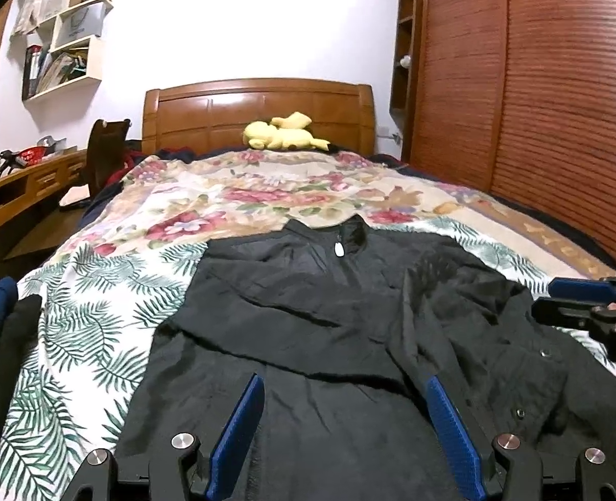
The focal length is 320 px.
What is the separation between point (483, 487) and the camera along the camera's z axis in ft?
0.164

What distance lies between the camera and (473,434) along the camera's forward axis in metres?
0.066

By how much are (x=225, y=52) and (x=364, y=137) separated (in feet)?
3.201

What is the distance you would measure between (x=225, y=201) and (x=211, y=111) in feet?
3.906

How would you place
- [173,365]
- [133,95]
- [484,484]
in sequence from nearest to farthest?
[484,484]
[173,365]
[133,95]

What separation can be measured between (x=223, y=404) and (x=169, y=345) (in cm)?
19.7

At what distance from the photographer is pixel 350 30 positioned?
1.565 m

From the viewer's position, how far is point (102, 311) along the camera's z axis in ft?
1.023

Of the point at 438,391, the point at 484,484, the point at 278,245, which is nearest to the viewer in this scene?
the point at 484,484

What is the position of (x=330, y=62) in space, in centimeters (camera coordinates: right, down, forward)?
(9.3, -109.2, 163.8)

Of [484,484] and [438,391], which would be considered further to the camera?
[438,391]

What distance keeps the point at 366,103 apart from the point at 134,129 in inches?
53.26

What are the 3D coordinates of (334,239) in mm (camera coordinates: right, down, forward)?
(38, -16, 459)

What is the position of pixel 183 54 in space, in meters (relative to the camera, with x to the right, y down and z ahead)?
(-0.771, -1.178, 1.564)

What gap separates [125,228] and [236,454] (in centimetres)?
66.5

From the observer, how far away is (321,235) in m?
0.476

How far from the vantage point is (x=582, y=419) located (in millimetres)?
168

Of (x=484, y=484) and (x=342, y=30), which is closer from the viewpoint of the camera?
(x=484, y=484)

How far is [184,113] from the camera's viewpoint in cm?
164.3

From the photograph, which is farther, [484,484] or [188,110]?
[188,110]

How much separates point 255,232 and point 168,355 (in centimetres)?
33.3

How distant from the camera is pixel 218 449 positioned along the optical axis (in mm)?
67

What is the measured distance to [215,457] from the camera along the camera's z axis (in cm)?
6.4
